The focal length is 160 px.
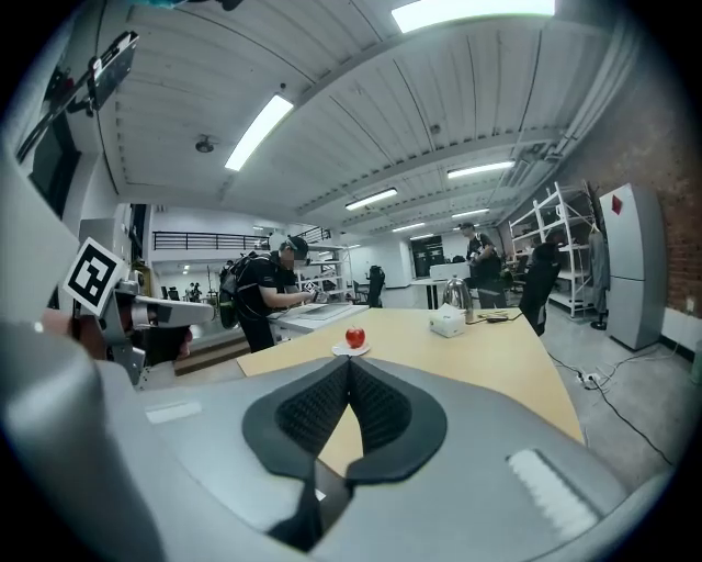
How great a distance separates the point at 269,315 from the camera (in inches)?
53.28

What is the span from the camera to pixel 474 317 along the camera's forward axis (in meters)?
0.710

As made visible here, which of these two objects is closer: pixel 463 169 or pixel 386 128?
pixel 386 128

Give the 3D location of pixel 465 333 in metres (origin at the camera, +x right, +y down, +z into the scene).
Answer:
(0.466, 0.235, 0.581)

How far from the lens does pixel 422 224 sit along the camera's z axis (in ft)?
16.494

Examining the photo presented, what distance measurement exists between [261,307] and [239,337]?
6.930 feet

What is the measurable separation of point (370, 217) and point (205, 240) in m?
6.841

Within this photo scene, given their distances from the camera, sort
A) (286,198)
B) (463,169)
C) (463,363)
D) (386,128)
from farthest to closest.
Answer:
1. (286,198)
2. (463,169)
3. (386,128)
4. (463,363)

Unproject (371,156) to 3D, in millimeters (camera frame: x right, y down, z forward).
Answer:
(321, -1922, 2336)

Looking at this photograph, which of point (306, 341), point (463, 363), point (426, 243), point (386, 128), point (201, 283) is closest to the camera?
point (463, 363)

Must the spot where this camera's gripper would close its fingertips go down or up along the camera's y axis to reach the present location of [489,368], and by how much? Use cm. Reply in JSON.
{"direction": "down", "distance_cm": 19.9}

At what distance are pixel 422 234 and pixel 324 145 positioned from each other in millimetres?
4219

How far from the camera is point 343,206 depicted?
4.286 m

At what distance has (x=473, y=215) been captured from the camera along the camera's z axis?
14.867 ft

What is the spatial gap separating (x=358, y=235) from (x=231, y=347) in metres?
4.817

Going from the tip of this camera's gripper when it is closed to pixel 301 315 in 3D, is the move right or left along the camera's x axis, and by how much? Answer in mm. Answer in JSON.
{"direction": "left", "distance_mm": 384}

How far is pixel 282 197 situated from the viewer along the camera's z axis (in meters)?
3.254

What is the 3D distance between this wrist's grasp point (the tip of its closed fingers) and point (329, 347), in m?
0.627

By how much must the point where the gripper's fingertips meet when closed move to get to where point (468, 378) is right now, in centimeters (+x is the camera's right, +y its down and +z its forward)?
(30.7, 20.9, 22.5)

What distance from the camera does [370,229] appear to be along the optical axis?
211.85 inches

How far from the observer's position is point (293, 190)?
10.089 ft

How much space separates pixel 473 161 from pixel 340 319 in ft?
11.952

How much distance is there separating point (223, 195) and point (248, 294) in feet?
8.446

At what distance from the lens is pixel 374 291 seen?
265.6 centimetres

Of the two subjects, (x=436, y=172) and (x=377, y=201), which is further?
(x=377, y=201)

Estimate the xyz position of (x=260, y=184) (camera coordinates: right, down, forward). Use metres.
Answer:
(-1.682, -1.679, 2.633)
